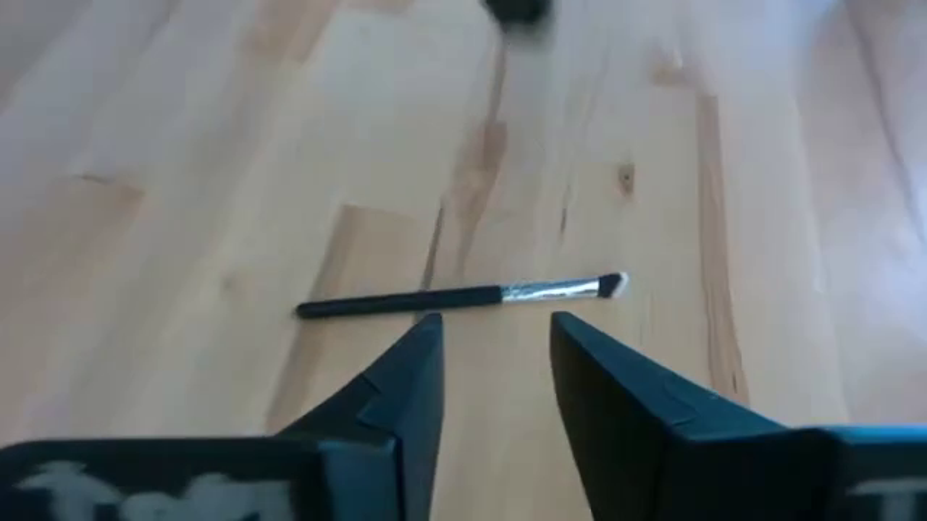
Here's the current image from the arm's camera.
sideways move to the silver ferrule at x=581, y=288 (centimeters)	4.2 right
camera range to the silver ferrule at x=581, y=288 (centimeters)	20.4
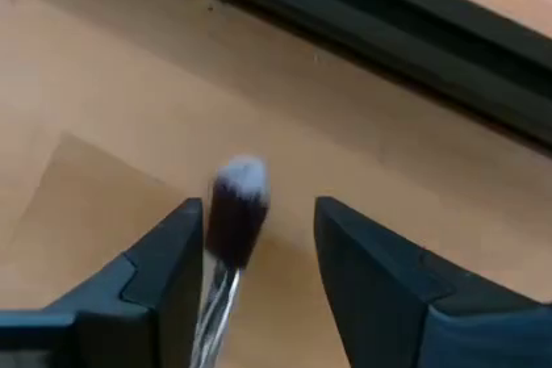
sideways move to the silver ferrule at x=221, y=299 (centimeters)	1.2 left
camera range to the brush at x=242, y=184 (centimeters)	12.2
